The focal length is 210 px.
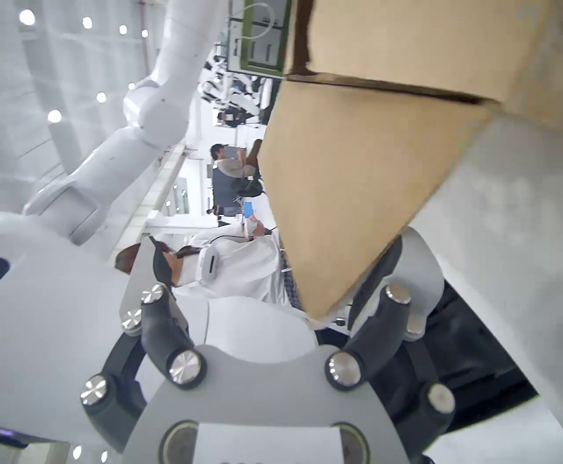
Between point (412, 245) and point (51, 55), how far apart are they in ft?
17.500

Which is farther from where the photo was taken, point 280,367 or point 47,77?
point 47,77

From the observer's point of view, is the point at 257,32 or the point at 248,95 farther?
the point at 248,95

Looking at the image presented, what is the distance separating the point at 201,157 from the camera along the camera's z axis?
616.0 centimetres

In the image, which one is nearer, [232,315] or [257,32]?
[232,315]

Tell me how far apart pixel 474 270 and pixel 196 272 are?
0.933m

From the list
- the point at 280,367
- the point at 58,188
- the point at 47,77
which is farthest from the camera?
the point at 47,77

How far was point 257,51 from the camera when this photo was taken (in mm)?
1568

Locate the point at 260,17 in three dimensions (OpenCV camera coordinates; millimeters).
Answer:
(-70, -1460, 1409)

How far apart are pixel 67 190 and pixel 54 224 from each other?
0.213 ft

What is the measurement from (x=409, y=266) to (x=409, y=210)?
22 millimetres

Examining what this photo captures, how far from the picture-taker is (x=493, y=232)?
180 millimetres

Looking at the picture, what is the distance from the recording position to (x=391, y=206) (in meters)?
0.088

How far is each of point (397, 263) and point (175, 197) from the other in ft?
22.676

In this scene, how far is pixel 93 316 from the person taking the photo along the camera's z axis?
26.1 cm

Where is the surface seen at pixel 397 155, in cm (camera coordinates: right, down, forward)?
(5.4, -2.9, 8.6)

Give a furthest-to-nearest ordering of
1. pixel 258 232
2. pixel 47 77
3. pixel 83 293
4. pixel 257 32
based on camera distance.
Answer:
pixel 47 77 → pixel 257 32 → pixel 258 232 → pixel 83 293

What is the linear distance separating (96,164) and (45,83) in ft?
15.411

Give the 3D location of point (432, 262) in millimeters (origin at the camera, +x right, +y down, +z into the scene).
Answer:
(62, 15, 76)

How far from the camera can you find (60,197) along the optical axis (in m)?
0.359

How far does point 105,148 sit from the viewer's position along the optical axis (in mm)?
383

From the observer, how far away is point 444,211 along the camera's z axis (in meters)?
0.231

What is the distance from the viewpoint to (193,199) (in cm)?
629.6
